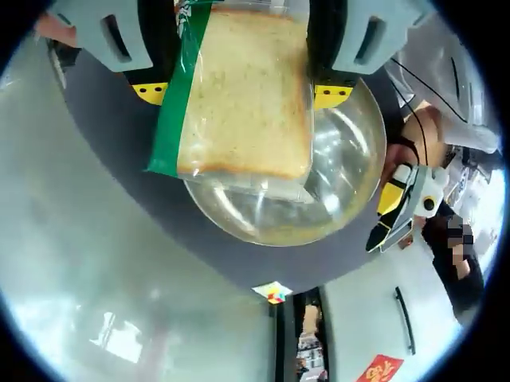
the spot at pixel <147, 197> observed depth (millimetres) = 367
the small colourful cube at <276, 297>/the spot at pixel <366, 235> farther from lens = small colourful cube at <276, 297>
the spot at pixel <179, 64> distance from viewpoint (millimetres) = 62
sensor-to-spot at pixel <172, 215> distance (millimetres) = 384
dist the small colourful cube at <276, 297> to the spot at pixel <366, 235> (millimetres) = 378
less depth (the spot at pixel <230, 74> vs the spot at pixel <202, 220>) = spot at pixel <230, 74>
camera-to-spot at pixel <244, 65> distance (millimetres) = 68
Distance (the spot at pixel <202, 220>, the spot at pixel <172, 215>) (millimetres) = 83
